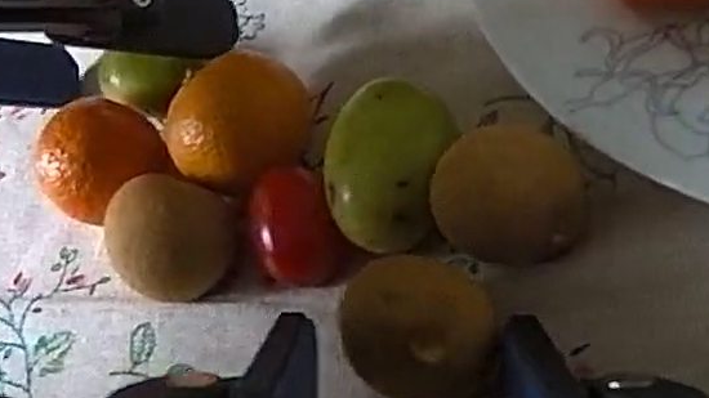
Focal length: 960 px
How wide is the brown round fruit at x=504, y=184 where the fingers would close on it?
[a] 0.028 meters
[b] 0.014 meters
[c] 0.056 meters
[a]

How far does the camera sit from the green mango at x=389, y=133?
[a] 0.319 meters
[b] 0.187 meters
[b]

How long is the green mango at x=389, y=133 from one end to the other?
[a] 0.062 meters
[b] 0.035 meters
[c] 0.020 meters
[b]

